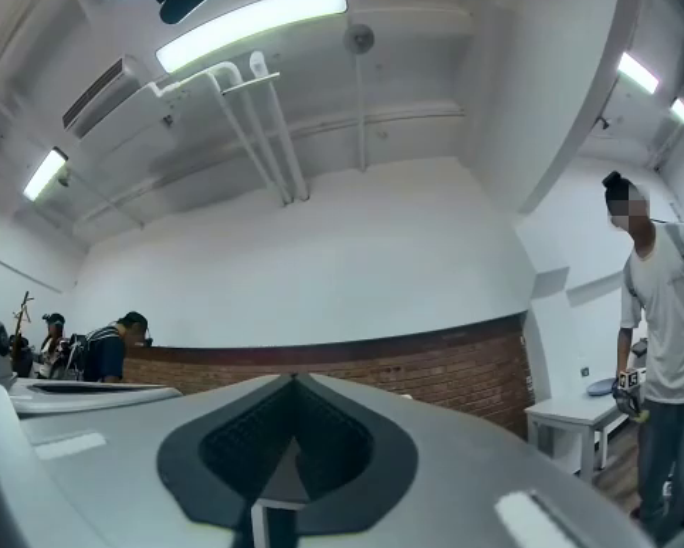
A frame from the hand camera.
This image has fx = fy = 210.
Estimate depth: point column 372, row 322. Use cm.
Answer:
153
Report the point-to-point distance between point column 365, row 315 and point column 464, row 171. Use cm.
Answer:
182
what's the real distance point column 274, row 303 to point column 193, row 308
Use cm.
Answer:
82
